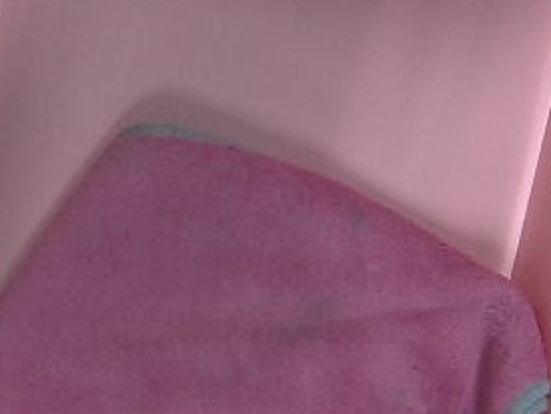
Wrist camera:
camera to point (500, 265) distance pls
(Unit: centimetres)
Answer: 37.7 cm.
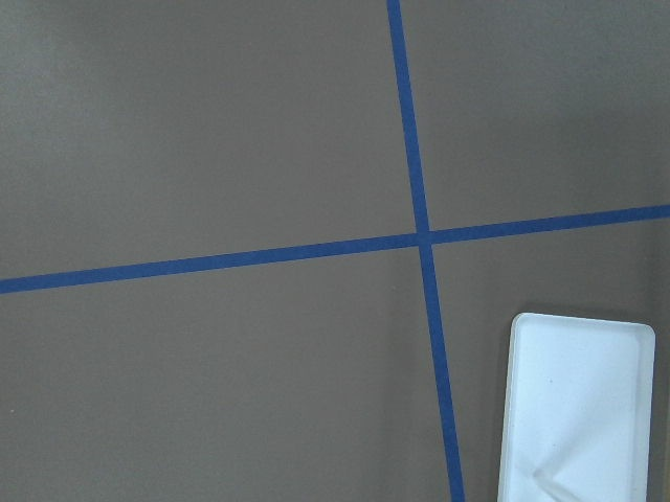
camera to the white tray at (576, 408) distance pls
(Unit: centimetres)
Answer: 36.0 cm.
